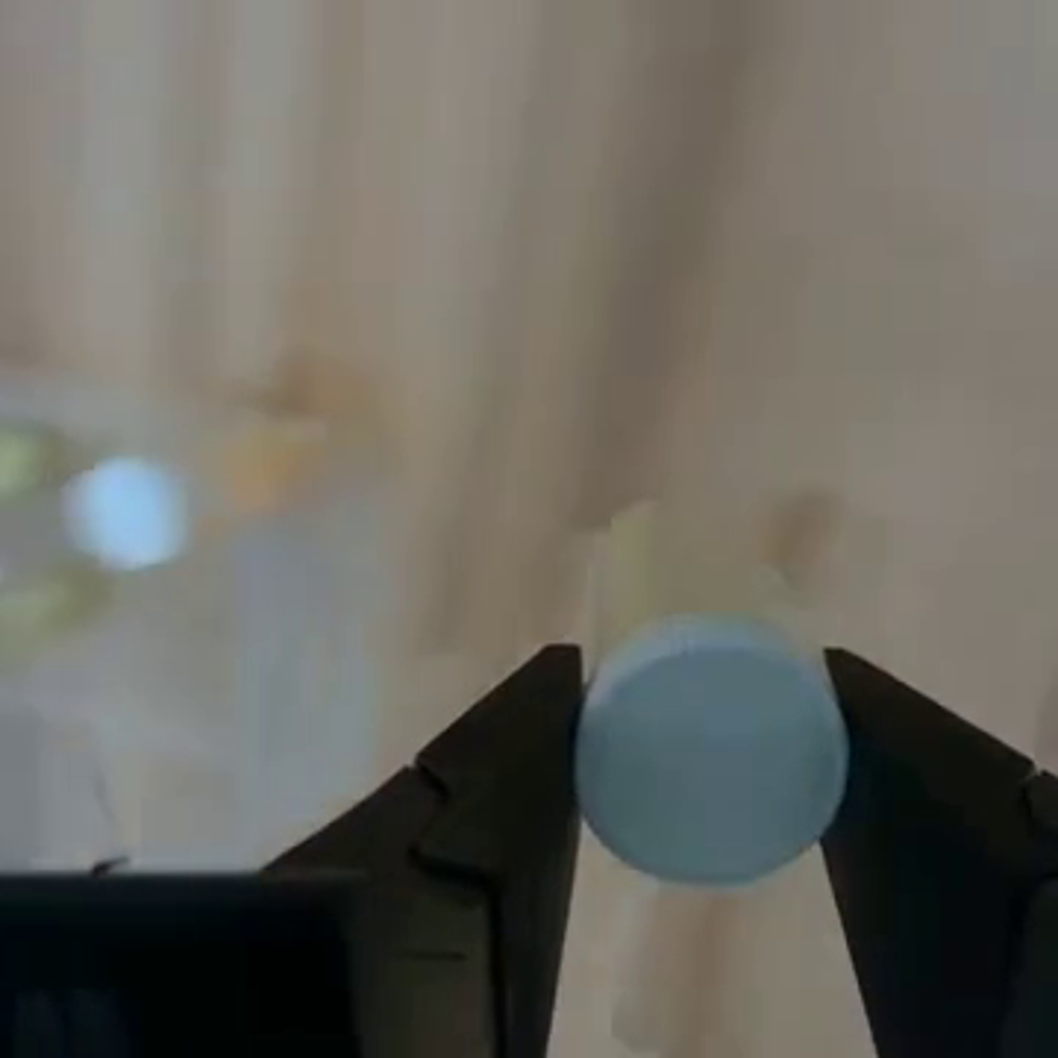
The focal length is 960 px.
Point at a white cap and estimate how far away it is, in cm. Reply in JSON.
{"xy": [712, 730], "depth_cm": 8.5}
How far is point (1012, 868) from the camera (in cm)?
6.1
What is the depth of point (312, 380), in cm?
26.6
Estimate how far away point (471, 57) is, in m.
0.230
